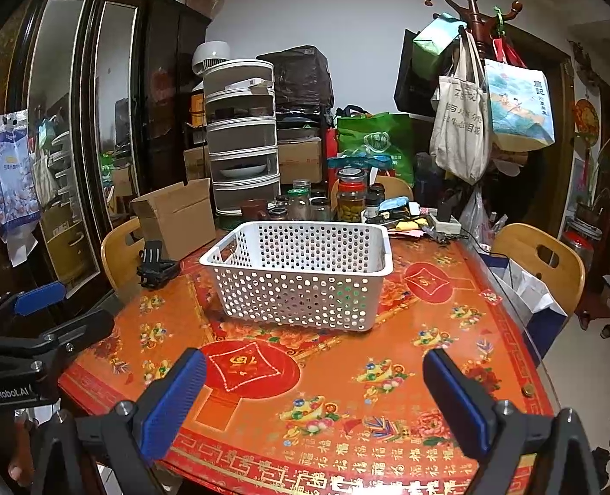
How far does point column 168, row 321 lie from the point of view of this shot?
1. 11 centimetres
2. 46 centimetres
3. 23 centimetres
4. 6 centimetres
2
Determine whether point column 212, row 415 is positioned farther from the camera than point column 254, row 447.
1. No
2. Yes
2
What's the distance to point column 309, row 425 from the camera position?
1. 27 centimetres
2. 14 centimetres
1
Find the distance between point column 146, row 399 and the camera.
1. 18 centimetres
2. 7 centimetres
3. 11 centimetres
2
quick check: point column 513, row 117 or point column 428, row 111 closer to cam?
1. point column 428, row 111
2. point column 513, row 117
2
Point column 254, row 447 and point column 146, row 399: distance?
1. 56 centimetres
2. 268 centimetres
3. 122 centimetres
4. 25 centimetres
4
